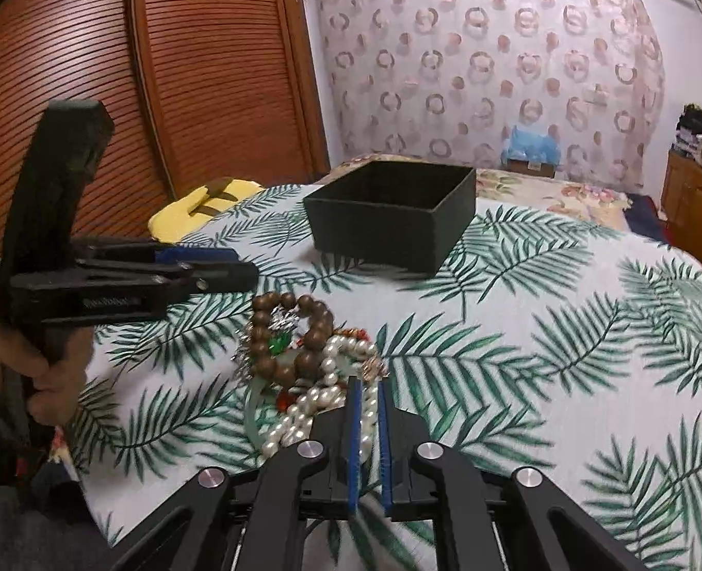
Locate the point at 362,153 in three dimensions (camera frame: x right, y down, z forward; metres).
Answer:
(0.077, -1.026, 2.315)

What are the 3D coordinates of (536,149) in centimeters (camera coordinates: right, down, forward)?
(113.0, -87.0, 160.8)

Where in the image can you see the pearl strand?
(320,395)

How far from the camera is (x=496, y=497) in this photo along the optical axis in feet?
0.200

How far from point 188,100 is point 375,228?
979mm

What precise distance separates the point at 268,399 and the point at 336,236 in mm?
162

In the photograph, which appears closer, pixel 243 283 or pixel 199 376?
pixel 243 283

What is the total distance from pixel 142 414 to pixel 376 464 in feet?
0.561

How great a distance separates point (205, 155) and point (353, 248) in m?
0.935

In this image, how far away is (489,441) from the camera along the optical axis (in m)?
0.134

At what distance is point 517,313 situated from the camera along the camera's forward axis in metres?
0.201

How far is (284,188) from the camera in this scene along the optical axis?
20.50 inches

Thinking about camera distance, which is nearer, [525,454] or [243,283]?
[525,454]

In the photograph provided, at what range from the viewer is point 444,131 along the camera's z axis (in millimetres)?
1922

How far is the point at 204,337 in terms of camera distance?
0.239 metres

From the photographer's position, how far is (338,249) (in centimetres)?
29.9

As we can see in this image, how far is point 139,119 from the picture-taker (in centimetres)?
72.2

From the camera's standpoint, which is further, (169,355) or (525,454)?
(169,355)
